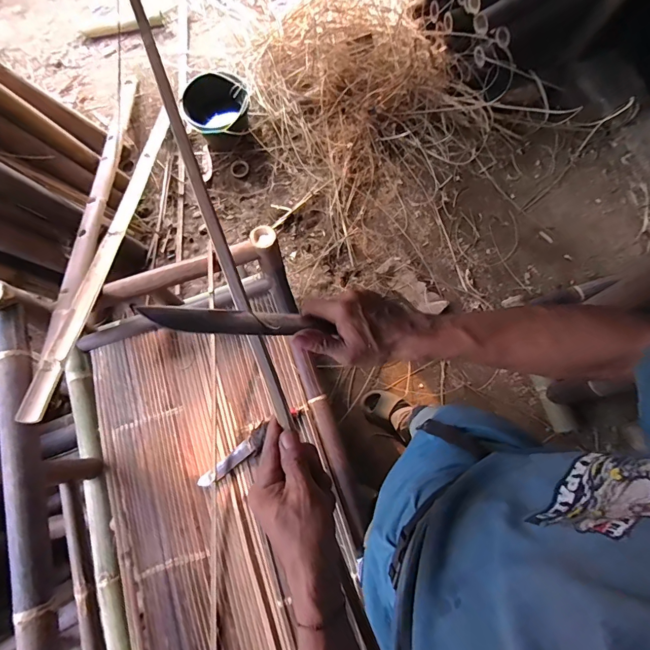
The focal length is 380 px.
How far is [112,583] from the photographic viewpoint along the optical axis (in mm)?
943

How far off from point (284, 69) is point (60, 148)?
90.9 cm

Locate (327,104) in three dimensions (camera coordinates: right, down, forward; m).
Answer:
(0.011, -0.904, 1.563)

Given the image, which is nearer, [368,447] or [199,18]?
[368,447]

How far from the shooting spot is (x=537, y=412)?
4.309ft

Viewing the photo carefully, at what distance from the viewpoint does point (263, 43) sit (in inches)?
60.65

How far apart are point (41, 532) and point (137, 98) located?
1.735 meters

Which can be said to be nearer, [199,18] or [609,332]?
[609,332]

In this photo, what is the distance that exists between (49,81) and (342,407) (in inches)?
79.23

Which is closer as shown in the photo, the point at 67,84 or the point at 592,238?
the point at 592,238

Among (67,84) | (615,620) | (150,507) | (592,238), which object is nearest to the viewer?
(615,620)

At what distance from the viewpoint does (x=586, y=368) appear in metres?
0.363

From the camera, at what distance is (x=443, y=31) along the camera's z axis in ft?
4.929

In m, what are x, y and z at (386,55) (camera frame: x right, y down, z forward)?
(0.243, -1.065, 1.503)

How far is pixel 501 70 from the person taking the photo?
139.3cm

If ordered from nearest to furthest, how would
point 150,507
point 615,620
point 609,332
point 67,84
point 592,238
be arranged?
point 615,620 → point 609,332 → point 150,507 → point 592,238 → point 67,84

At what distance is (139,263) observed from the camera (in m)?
1.496

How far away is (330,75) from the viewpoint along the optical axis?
1.551 meters

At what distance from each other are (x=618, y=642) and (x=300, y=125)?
169.9 cm

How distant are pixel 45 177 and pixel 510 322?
1.425 meters

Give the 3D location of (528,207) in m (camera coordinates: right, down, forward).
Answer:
(0.827, -0.479, 1.547)

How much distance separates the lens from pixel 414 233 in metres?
1.552

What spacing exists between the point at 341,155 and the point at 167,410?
119.1 cm
